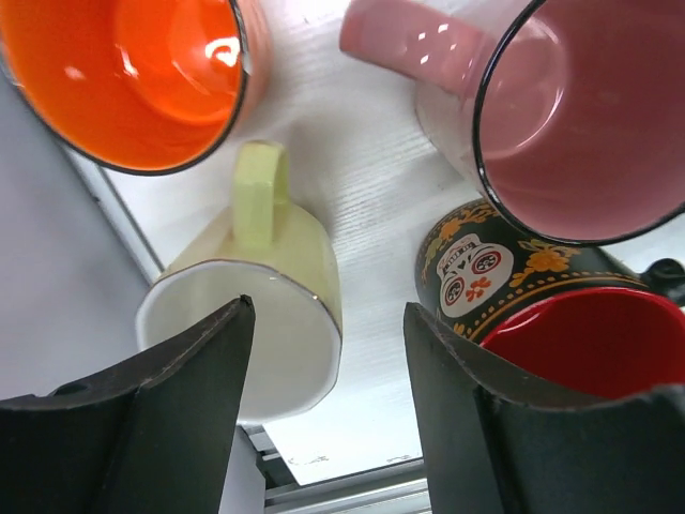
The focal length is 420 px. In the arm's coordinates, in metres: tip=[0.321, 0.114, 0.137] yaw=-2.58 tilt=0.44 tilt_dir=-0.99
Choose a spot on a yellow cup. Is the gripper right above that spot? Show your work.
Yellow cup: at (264, 248)
Spot straight below the gripper: (328, 287)
Gap right in the picture ≈ -0.025 m
Gap up in the picture ≈ 0.013 m
Picture right, in the arm's axes = (cos(yaw), sin(yaw)) = (cos(-2.58), sin(-2.58)) = (-0.846, -0.533)
Picture up, in the arm's axes = (-sin(yaw), cos(yaw)) = (0.533, -0.846)
Move = gap right · picture right + gap up · picture up = -0.025 · (-0.846, -0.533) + 0.013 · (0.533, -0.846) = (0.028, 0.002) m
Target = tip + move = (0.321, 0.114) + (0.028, 0.002) = (0.349, 0.116) m
Distance to move = √(0.028² + 0.002²) = 0.028 m
Lined up (within 0.02 m)? 0.028 ≥ 0.02, so no
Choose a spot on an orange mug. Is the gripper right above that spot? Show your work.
Orange mug: at (143, 85)
Spot straight below the gripper: (328, 287)
Gap right in the picture ≈ -0.101 m
Gap up in the picture ≈ 0.069 m
Picture right, in the arm's axes = (cos(yaw), sin(yaw)) = (cos(-2.58), sin(-2.58)) = (-0.846, -0.533)
Picture up, in the arm's axes = (-sin(yaw), cos(yaw)) = (0.533, -0.846)
Move = gap right · picture right + gap up · picture up = -0.101 · (-0.846, -0.533) + 0.069 · (0.533, -0.846) = (0.122, -0.005) m
Target = tip + move = (0.321, 0.114) + (0.122, -0.005) = (0.443, 0.109) m
Distance to move = √(0.122² + (-0.005)²) = 0.122 m
Lined up (within 0.02 m)? 0.122 ≥ 0.02, so no
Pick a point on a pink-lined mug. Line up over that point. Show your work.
Pink-lined mug: at (550, 99)
Spot straight below the gripper: (328, 287)
Gap right in the picture ≈ 0.116 m
Gap up in the picture ≈ 0.062 m
Picture right, in the arm's axes = (cos(yaw), sin(yaw)) = (cos(-2.58), sin(-2.58)) = (-0.846, -0.533)
Picture up, in the arm's axes = (-sin(yaw), cos(yaw)) = (0.533, -0.846)
Move = gap right · picture right + gap up · picture up = 0.116 · (-0.846, -0.533) + 0.062 · (0.533, -0.846) = (-0.065, -0.114) m
Target = tip + move = (0.321, 0.114) + (-0.065, -0.114) = (0.256, 0.000) m
Distance to move = √((-0.065)² + (-0.114)²) = 0.131 m
Already lined up (within 0.02 m)? 0.131 ≥ 0.02, so no
